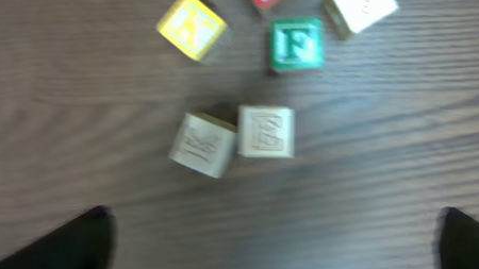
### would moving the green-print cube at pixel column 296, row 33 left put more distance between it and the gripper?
Nope

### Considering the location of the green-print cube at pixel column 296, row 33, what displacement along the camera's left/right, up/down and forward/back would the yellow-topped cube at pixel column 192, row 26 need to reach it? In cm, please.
Right by 6.2cm, down by 0.5cm and back by 0.4cm

